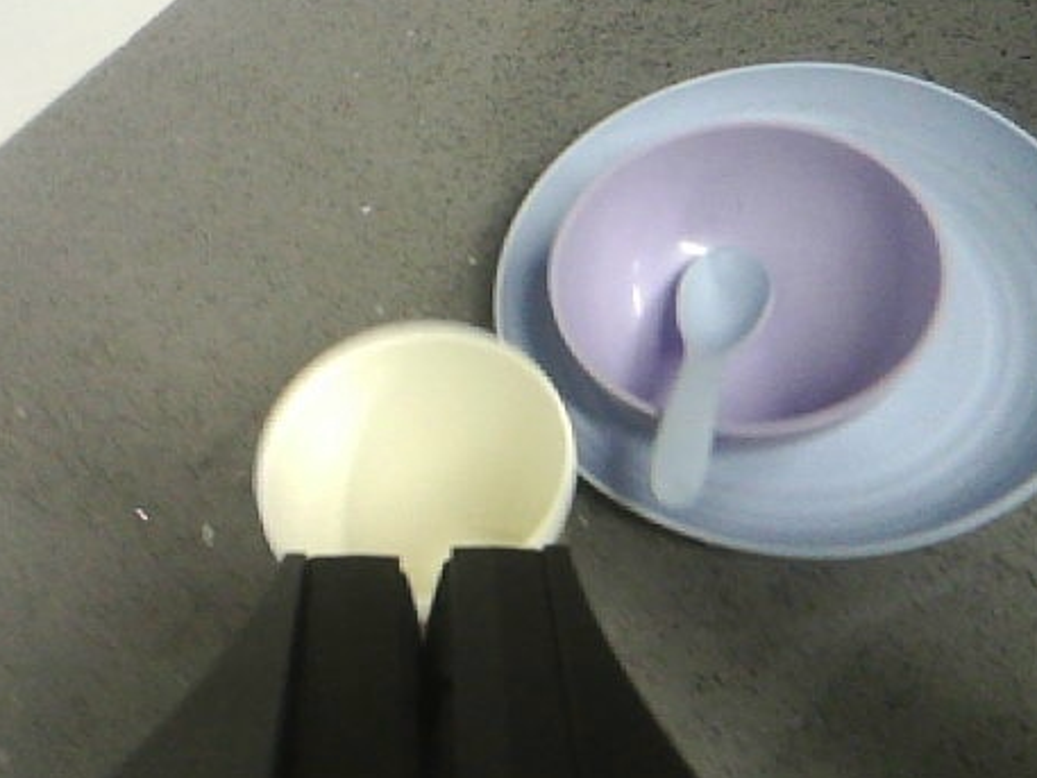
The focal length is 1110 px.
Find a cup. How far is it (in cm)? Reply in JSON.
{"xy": [416, 443], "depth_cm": 34.6}
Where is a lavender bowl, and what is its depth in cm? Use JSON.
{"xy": [845, 239], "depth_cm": 42.8}
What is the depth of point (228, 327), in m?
0.505
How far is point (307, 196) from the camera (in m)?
0.537
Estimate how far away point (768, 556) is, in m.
0.397
